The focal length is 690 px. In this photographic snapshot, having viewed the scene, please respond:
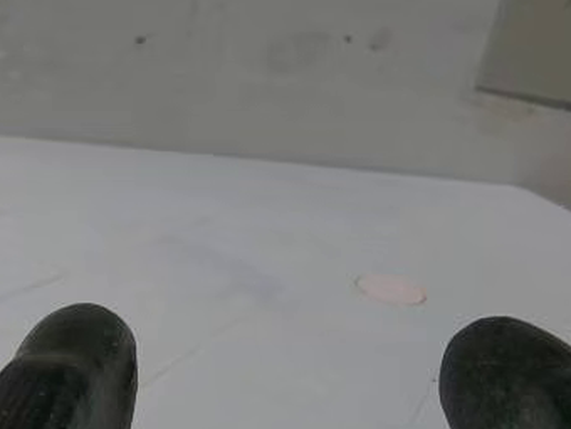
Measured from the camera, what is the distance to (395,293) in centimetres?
48.0

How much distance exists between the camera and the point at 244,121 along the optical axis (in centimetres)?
87.8

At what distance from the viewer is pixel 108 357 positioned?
86mm

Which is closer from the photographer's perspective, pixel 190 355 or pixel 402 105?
pixel 190 355

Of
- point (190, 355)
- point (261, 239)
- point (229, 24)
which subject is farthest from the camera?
point (229, 24)

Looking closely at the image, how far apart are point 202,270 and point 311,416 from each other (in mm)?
182

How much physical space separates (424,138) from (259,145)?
21.8 cm

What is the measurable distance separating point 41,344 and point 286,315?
1.086ft

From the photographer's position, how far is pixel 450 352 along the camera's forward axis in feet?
0.344

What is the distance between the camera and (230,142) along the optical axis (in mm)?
878

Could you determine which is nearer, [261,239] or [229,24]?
[261,239]

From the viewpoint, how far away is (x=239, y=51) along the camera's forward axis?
0.865 metres

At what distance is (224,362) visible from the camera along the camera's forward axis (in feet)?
1.117

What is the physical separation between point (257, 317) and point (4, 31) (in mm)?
553

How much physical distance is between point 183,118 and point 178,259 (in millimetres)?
420

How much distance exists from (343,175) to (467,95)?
0.663ft

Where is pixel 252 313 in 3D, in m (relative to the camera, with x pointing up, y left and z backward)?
(-0.060, 0.020, -0.406)

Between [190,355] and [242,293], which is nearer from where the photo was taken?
[190,355]

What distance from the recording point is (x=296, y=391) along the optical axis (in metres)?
0.324

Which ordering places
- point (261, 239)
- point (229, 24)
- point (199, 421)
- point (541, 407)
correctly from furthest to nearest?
point (229, 24), point (261, 239), point (199, 421), point (541, 407)

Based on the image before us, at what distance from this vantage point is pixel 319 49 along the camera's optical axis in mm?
881

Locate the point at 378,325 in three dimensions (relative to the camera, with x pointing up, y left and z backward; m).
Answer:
(-0.069, -0.057, -0.420)

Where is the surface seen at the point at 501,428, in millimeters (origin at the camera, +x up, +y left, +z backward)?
(-27, -28, -86)
